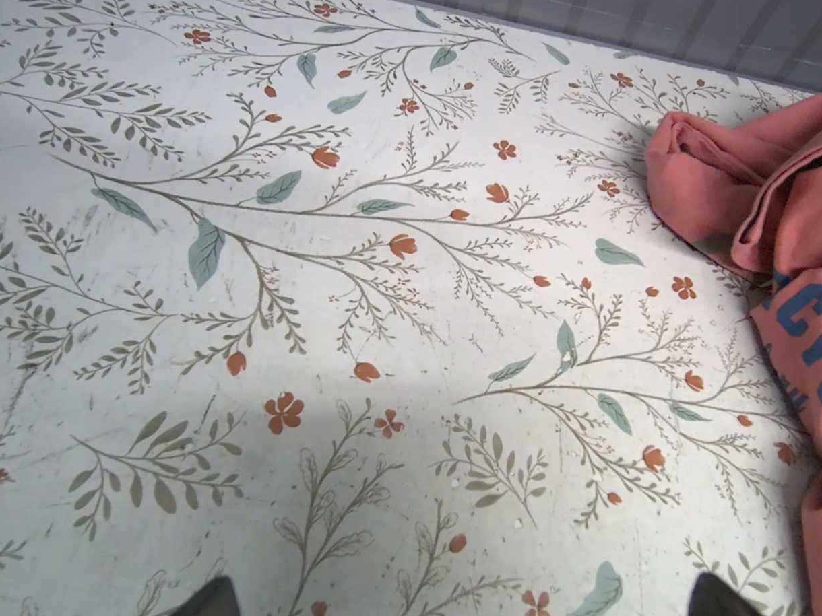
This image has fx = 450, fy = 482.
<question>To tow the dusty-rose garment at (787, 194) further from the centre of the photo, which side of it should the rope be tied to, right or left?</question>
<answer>right</answer>
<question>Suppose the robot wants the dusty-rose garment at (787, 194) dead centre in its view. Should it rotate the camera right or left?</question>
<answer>right</answer>
